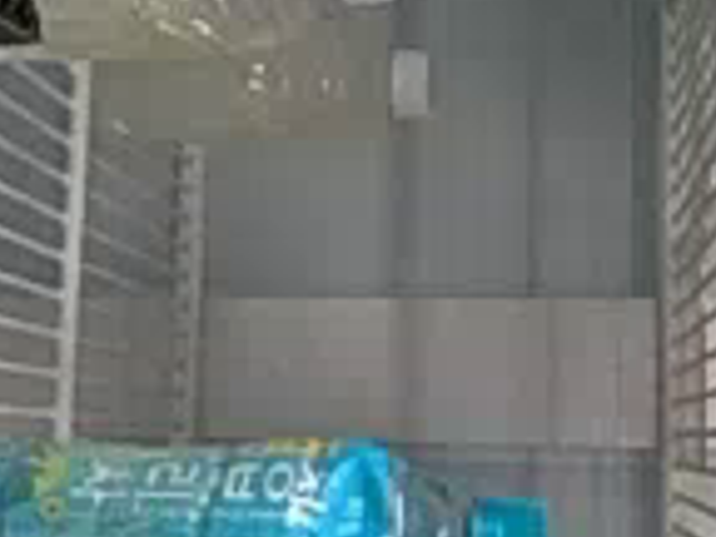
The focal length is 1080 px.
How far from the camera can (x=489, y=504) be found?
30.7cm

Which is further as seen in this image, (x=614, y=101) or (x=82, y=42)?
(x=614, y=101)

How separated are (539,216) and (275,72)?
0.214 metres

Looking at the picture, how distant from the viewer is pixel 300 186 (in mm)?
658

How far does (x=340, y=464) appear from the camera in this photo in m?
0.309

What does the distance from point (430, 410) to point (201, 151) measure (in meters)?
0.206

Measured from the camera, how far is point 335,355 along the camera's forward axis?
0.622m

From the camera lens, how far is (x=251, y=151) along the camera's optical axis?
66.5 centimetres

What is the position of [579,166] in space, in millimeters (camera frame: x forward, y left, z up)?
(634, -131, 59)

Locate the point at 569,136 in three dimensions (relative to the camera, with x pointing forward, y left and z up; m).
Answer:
(0.637, -0.126, 0.077)

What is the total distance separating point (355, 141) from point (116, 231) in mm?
155

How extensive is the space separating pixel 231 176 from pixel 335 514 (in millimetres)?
394

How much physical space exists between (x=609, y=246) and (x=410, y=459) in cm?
16.9

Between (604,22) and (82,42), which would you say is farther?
(604,22)

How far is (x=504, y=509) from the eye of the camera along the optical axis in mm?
306

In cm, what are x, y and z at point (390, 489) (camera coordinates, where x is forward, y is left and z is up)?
(30.6, -1.0, -6.4)

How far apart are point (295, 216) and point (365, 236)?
1.73 inches

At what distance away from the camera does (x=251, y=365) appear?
0.629 m

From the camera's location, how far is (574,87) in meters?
0.640

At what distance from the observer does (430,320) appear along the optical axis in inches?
24.29
